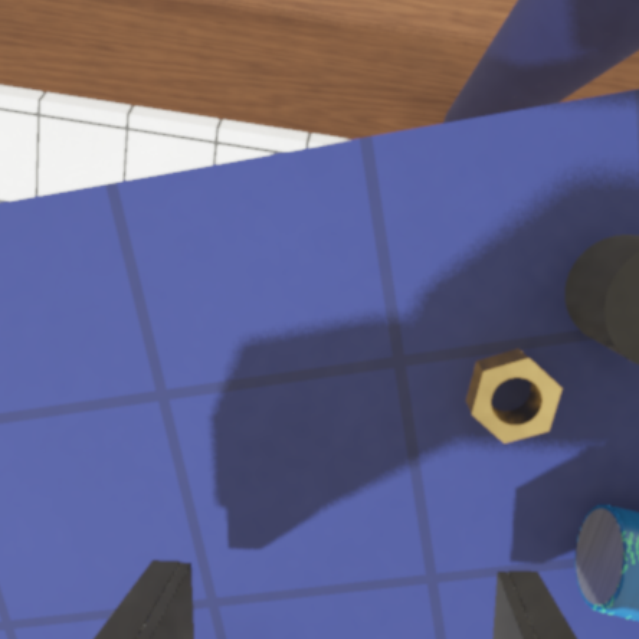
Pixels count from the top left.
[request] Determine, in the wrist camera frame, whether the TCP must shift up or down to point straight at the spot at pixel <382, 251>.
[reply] Up
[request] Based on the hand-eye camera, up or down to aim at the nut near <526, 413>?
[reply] Up
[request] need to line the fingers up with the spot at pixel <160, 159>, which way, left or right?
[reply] Left
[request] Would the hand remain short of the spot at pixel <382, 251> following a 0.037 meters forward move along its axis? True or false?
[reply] False
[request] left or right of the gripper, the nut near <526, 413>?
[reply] Right
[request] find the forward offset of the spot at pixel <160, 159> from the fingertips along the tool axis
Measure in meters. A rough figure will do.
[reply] Approx. 0.02 meters
